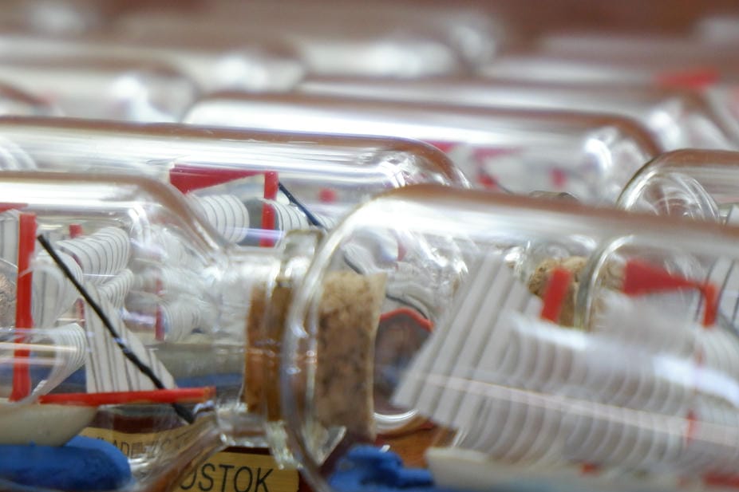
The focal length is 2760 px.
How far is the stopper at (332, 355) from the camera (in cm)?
37.8
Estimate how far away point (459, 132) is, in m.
0.449
